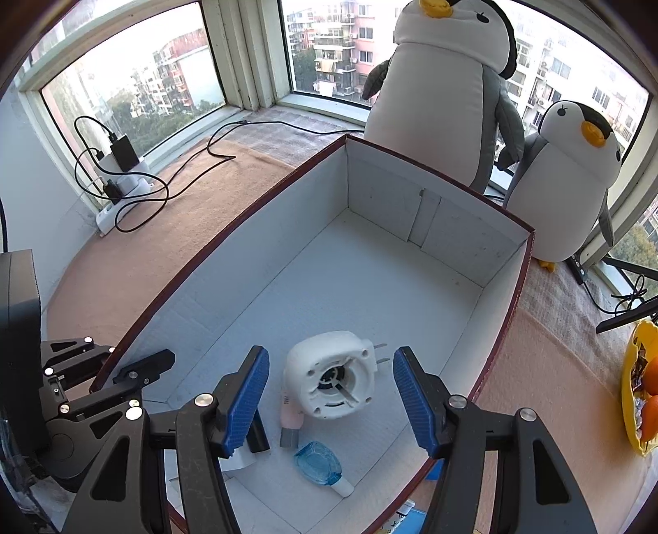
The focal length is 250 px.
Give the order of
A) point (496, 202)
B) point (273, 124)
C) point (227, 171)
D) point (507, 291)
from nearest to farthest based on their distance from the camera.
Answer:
point (507, 291), point (496, 202), point (227, 171), point (273, 124)

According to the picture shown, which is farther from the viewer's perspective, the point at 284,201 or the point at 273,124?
the point at 273,124

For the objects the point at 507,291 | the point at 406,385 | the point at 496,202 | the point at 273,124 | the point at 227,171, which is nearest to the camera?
the point at 406,385

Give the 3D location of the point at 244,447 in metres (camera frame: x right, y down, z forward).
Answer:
(-0.069, 0.130, 0.165)

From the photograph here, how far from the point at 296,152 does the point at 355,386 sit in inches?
14.16

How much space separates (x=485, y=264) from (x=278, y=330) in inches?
8.31

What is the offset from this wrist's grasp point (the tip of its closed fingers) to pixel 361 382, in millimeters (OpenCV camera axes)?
(21, 31, 38)

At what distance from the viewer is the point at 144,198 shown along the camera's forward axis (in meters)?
0.350

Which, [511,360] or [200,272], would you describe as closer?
[200,272]

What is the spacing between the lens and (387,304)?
23.9 centimetres

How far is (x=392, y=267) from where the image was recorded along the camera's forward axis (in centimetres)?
25.8

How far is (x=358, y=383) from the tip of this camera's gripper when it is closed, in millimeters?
52

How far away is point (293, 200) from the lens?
0.673 ft

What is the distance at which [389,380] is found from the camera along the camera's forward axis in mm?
207

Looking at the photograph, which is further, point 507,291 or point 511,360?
point 511,360

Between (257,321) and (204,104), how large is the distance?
0.535 meters

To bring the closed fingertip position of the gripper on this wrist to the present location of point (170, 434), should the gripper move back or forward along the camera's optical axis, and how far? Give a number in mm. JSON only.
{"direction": "back", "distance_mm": 70}

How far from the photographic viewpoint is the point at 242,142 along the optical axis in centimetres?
40.4

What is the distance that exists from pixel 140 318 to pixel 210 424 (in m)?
0.118

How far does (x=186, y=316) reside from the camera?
0.174 m

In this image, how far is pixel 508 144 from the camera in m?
0.199

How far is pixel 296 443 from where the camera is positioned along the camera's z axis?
0.581 feet

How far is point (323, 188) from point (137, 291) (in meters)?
0.269

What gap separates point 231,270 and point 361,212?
16.6 centimetres

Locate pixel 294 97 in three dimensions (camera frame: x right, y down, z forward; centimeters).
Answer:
(-8.2, -42.4, 45.7)

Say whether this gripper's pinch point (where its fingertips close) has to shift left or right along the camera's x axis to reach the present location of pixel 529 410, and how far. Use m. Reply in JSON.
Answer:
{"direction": "right", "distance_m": 0.068}

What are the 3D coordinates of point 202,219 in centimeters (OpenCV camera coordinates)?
(-17.7, -9.2, 31.2)
